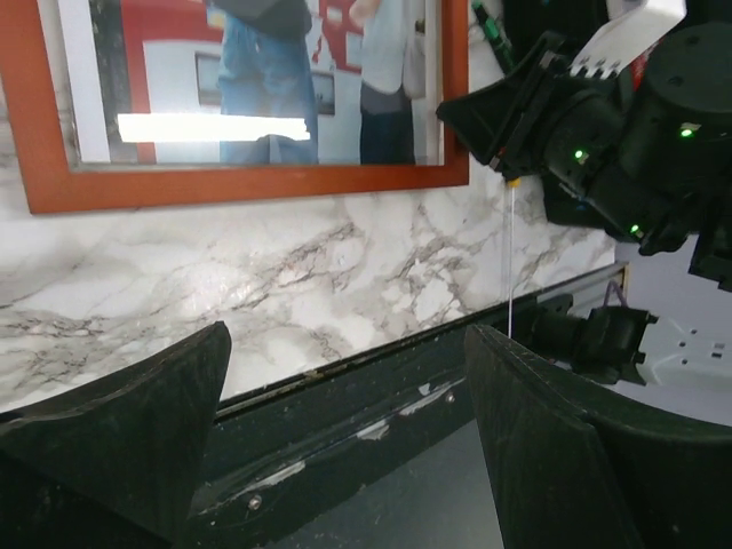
I need the distance from the fingertips to the green-handled screwdriver. Answer: 44.2 centimeters
